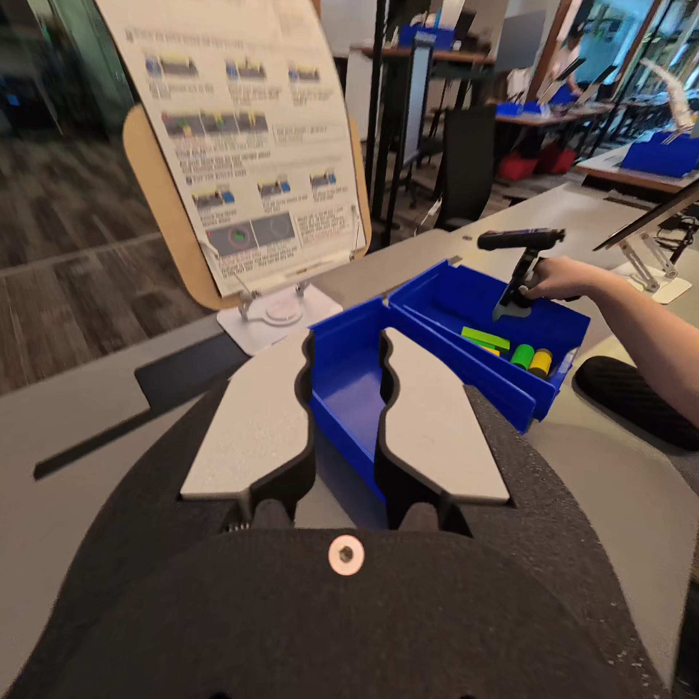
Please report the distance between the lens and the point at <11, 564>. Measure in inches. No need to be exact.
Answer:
12 in or so.
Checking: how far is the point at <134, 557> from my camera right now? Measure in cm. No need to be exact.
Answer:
I'd estimate 5 cm.
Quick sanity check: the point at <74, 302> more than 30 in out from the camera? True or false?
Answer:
True
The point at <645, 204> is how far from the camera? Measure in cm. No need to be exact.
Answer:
Maybe 140 cm.
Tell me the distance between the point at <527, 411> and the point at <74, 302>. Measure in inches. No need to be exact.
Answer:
Around 92 in.
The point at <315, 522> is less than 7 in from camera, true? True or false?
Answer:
False
